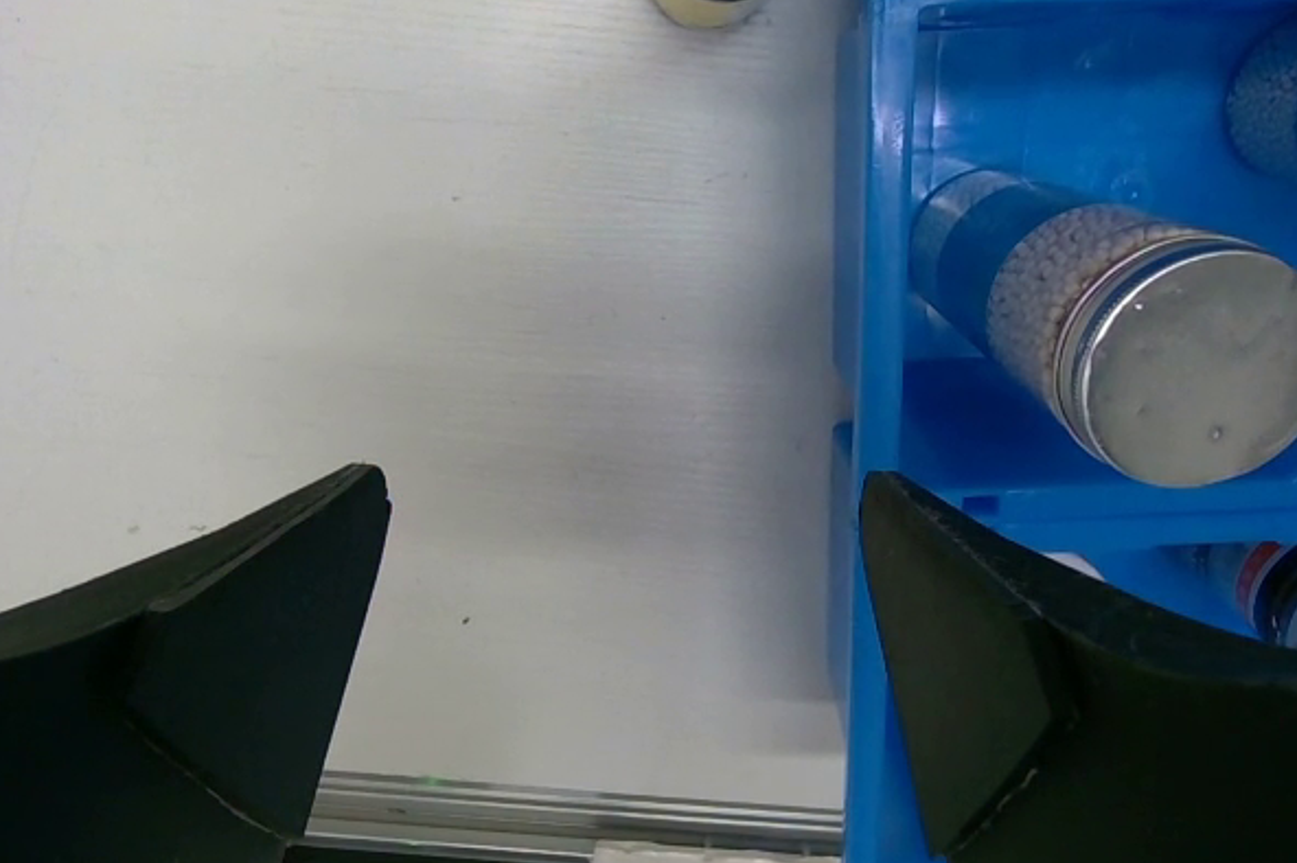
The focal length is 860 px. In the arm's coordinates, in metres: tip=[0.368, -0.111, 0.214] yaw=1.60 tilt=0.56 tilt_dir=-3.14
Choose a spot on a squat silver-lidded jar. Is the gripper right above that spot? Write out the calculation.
Squat silver-lidded jar: at (1179, 349)
Where the gripper would land: (633, 272)
Error right in the image ≈ 0.123 m
Error up in the image ≈ 0.012 m (measured in the arm's xy plane; from this camera angle, the point appears below the landing spot)
Image right, in the arm's axes = (cos(yaw), sin(yaw)) = (cos(1.60), sin(1.60)) = (-0.029, 1.000)
Image up, in the arm's axes = (-sin(yaw), cos(yaw)) = (-1.000, -0.029)
Move = error right * image right + error up * image up = 0.123 * (-0.029, 1.000) + 0.012 * (-1.000, -0.029) = (-0.016, 0.123) m
Goal = tip + move = (0.368, -0.111) + (-0.016, 0.123) = (0.352, 0.012) m
Distance to move = sqrt((-0.016)^2 + 0.123^2) = 0.124 m
Lined up (within 0.02 m)? 0.124 >= 0.02, so no
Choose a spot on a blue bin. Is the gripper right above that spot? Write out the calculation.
Blue bin: at (1072, 71)
Where the gripper would land: (633, 272)
Error right in the image ≈ 0.160 m
Error up in the image ≈ 0.075 m
Image right, in the arm's axes = (cos(yaw), sin(yaw)) = (cos(1.60), sin(1.60)) = (-0.029, 1.000)
Image up, in the arm's axes = (-sin(yaw), cos(yaw)) = (-1.000, -0.029)
Move = error right * image right + error up * image up = 0.160 * (-0.029, 1.000) + 0.075 * (-1.000, -0.029) = (-0.080, 0.158) m
Goal = tip + move = (0.368, -0.111) + (-0.080, 0.158) = (0.288, 0.047) m
Distance to move = sqrt((-0.080)^2 + 0.158^2) = 0.177 m
Lined up (within 0.02 m)? 0.177 >= 0.02, so no
